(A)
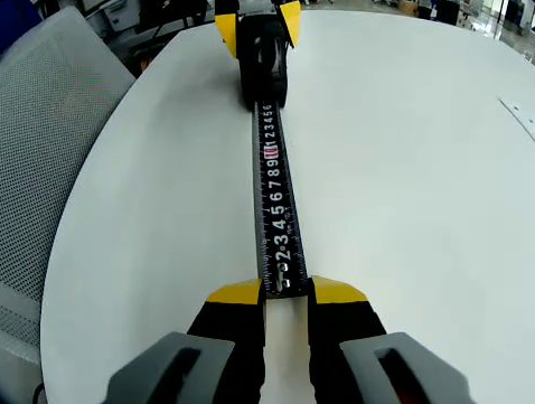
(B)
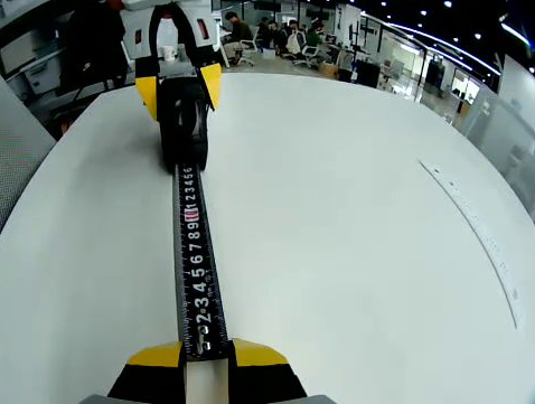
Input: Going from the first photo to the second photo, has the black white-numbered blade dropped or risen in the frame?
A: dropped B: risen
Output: A: dropped
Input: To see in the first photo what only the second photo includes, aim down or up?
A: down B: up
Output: B: up
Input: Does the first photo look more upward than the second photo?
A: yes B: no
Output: B: no
